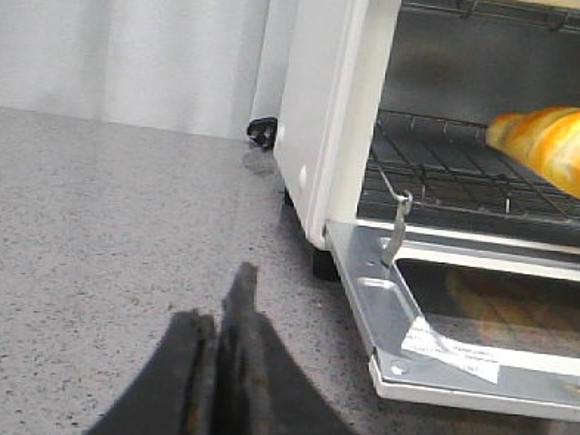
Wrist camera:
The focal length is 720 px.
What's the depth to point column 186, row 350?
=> 0.106 m
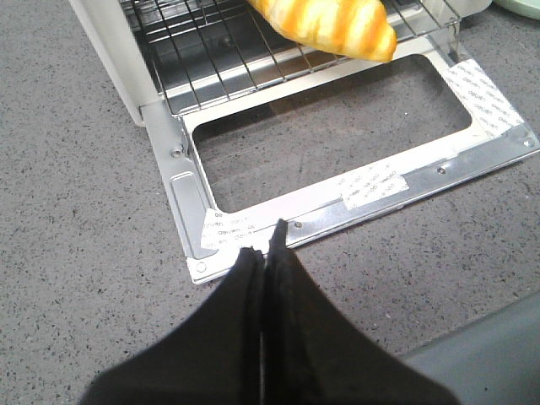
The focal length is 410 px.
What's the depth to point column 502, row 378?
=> 0.277 m
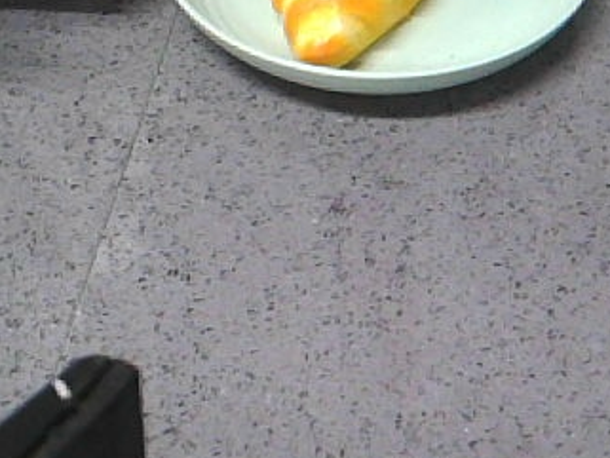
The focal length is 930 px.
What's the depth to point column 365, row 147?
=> 0.366 m
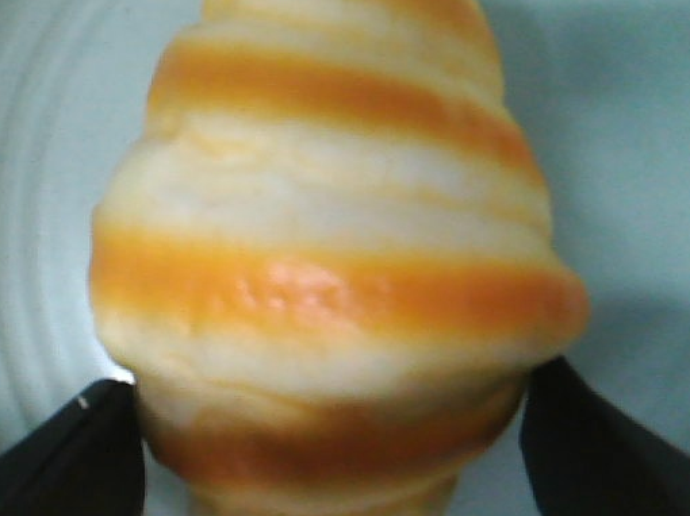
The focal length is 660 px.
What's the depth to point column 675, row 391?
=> 0.136 m
